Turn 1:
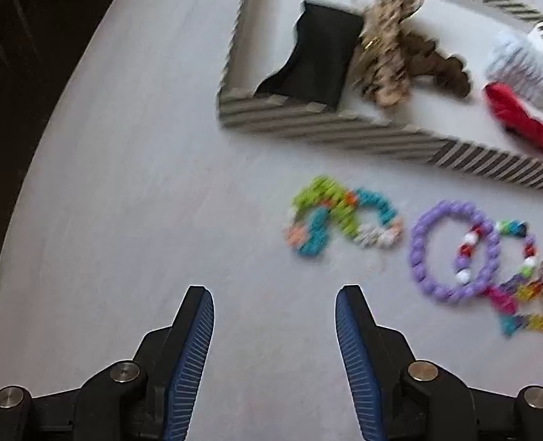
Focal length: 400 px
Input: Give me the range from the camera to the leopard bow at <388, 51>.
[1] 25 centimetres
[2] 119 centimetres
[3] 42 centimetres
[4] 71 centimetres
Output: [1] 25 centimetres
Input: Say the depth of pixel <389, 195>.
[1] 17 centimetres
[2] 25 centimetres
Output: [2] 25 centimetres
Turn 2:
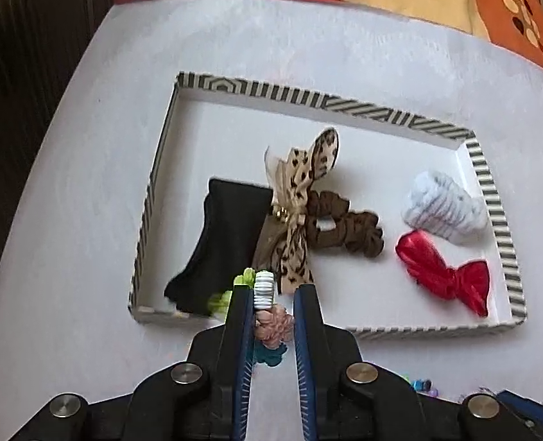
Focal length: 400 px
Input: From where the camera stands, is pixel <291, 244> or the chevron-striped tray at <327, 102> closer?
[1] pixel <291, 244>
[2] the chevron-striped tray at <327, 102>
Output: [1] pixel <291, 244>
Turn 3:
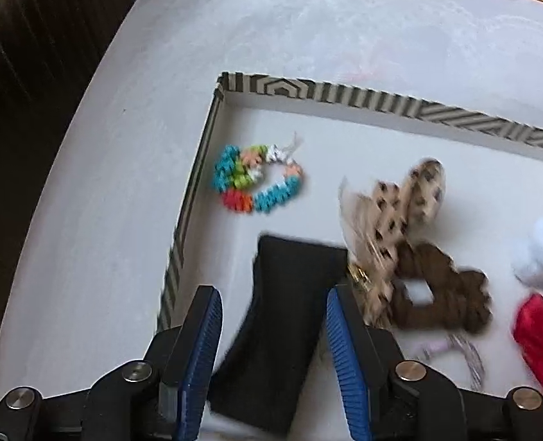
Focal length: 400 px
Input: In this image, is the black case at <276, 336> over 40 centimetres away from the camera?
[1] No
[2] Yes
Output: [1] No
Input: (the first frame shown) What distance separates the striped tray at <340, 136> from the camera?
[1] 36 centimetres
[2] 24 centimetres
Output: [2] 24 centimetres
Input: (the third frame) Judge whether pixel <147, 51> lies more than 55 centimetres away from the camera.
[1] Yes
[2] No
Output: [2] No
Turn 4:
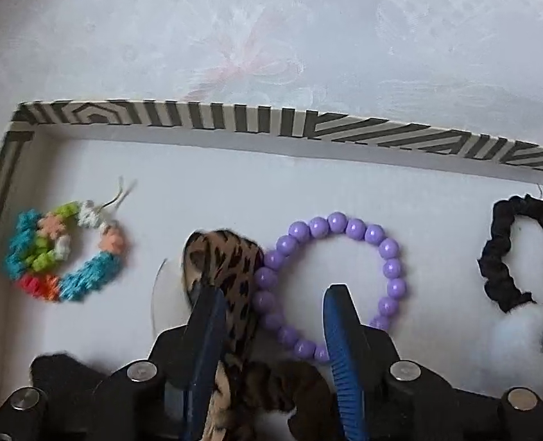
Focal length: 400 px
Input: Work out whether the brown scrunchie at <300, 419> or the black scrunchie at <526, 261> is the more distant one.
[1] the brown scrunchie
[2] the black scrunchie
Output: [2] the black scrunchie
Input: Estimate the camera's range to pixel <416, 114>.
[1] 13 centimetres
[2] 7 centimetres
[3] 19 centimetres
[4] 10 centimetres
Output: [3] 19 centimetres
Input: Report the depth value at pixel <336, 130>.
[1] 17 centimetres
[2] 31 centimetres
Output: [1] 17 centimetres
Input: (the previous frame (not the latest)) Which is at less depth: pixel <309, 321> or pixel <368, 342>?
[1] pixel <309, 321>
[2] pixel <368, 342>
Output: [2] pixel <368, 342>
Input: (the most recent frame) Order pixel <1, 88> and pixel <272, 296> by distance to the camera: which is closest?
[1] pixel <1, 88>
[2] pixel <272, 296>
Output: [2] pixel <272, 296>
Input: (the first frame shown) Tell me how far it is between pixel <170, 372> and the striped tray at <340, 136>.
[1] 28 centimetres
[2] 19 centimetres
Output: [2] 19 centimetres
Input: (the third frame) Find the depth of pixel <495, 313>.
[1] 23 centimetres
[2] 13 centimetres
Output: [1] 23 centimetres
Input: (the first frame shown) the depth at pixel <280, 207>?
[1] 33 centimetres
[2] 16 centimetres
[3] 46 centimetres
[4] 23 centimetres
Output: [4] 23 centimetres
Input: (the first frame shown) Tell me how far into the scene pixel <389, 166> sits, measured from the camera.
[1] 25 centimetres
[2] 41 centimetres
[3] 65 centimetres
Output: [1] 25 centimetres
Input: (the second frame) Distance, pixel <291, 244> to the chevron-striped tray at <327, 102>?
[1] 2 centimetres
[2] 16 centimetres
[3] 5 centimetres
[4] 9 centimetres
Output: [2] 16 centimetres
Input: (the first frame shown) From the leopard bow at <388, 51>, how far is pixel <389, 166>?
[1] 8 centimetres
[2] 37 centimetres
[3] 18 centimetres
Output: [1] 8 centimetres
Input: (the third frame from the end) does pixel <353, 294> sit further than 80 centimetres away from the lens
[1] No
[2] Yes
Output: [1] No
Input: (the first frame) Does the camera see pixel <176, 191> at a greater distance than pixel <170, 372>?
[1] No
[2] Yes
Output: [2] Yes
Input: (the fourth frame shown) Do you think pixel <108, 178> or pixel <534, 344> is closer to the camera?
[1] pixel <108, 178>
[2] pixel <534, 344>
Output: [2] pixel <534, 344>
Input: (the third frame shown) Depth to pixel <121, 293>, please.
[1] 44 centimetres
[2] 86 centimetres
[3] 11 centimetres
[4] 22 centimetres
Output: [4] 22 centimetres
